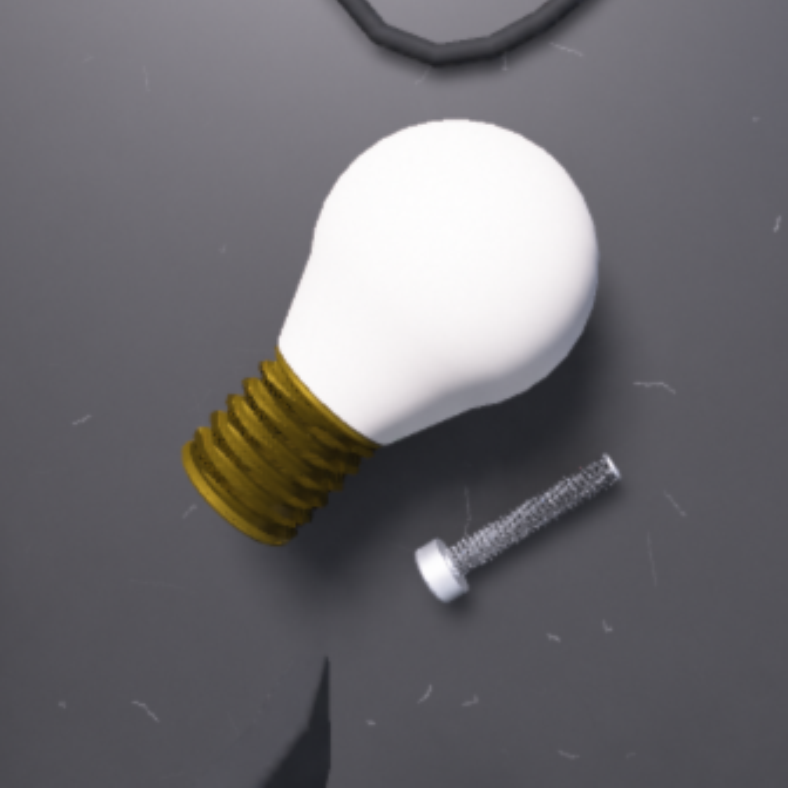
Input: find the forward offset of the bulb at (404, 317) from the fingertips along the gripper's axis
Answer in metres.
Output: 0.024 m
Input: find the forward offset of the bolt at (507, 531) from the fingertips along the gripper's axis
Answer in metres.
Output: 0.063 m
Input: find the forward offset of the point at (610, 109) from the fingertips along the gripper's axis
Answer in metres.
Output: 0.068 m
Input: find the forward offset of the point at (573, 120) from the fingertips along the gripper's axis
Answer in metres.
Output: 0.068 m
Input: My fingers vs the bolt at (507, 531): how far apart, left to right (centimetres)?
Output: 1.0 cm left
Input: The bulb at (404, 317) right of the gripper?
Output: no
